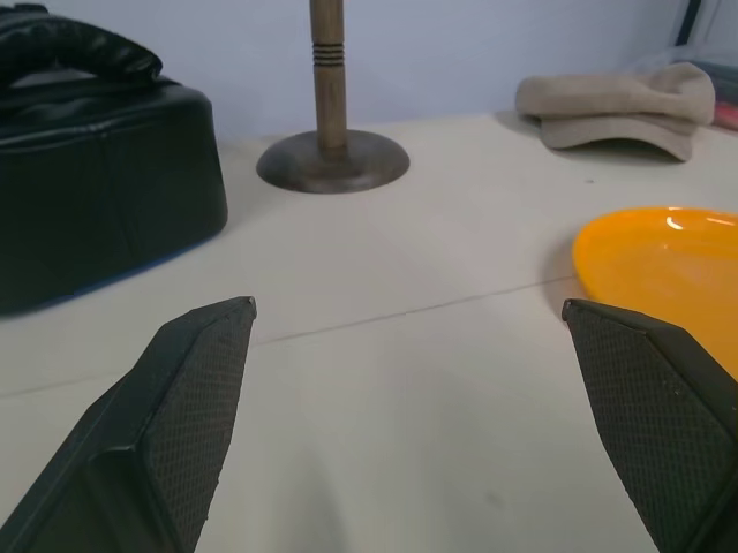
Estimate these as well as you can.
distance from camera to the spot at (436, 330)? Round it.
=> 0.27m
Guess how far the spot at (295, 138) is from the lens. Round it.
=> 0.50m
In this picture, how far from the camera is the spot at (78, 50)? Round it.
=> 0.30m
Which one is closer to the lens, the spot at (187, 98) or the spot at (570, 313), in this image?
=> The spot at (570, 313)
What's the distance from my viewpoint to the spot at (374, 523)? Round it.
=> 0.17m
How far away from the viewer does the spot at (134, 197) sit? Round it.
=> 0.30m
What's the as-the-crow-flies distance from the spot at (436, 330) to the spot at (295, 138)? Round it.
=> 0.32m
